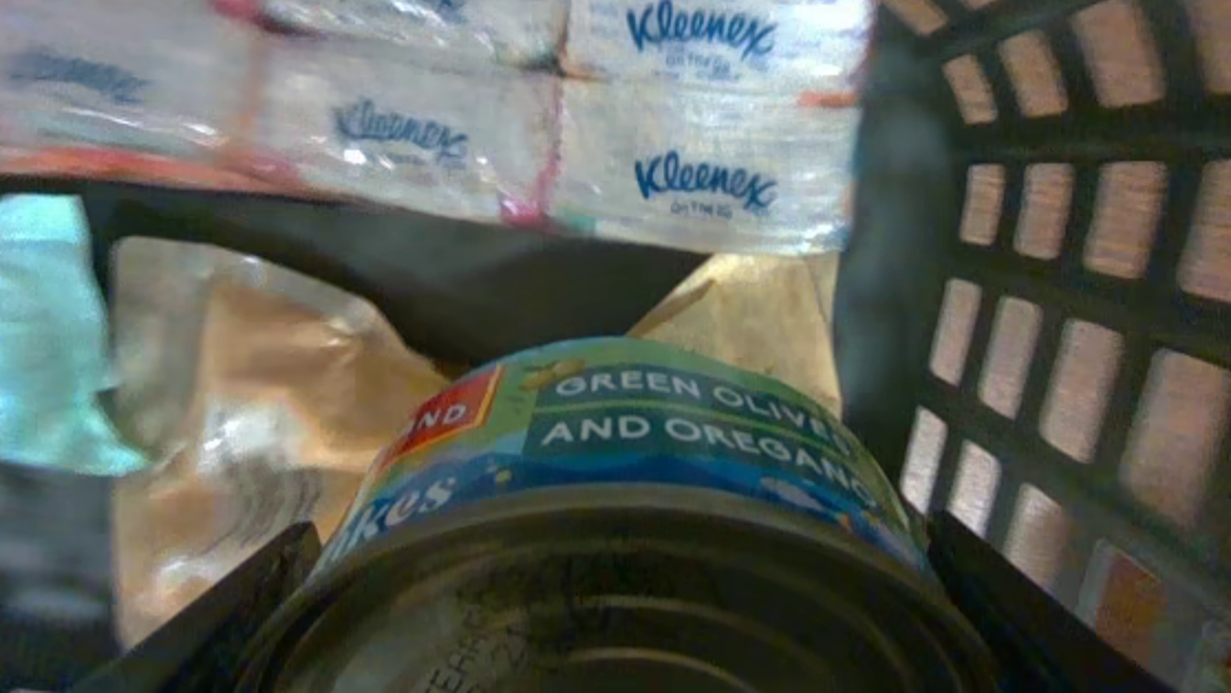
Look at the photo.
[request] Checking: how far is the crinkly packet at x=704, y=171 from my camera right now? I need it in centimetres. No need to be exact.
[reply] 13 centimetres.
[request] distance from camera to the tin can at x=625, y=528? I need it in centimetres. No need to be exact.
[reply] 6 centimetres.
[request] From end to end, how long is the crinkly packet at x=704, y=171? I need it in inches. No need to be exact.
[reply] 2 inches.
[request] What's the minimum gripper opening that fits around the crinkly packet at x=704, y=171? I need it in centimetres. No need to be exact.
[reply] 3 centimetres.
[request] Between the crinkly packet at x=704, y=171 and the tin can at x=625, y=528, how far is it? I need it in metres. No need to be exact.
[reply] 0.08 metres.
